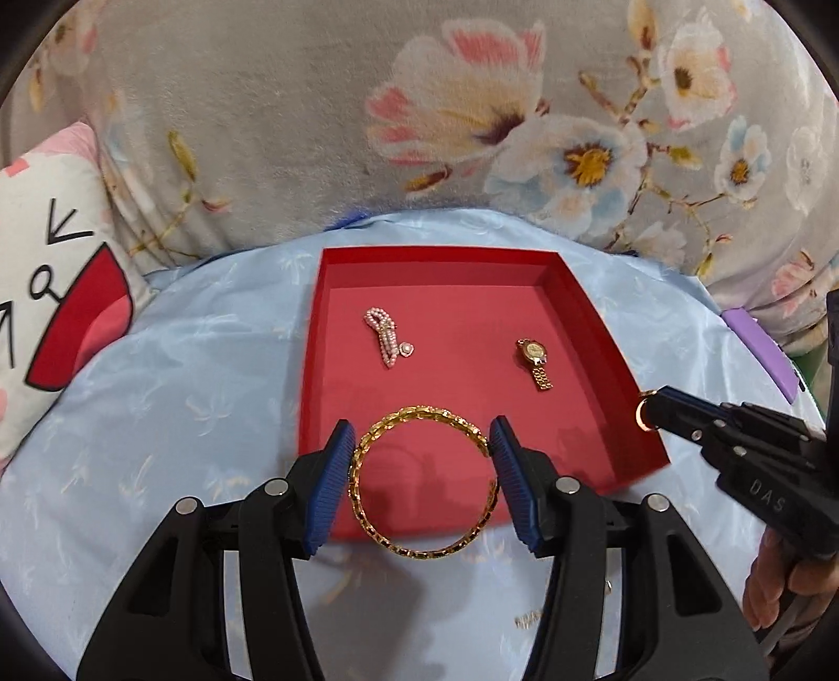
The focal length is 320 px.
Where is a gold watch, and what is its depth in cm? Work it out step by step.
Location: (534, 353)
Opposite edges: (526, 338), (551, 388)
Size in pixels = sqrt((551 - 526)^2 + (388 - 338)^2) = 56 px
Real size ≈ 4.8 cm
Depth = focal length * real size / size in pixels = 320 * 4.8 / 56 = 27.4 cm
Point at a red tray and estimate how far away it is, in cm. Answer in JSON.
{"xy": [464, 304], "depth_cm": 31.5}
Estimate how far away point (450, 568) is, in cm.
15.9
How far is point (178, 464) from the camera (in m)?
0.181
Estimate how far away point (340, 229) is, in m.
0.365
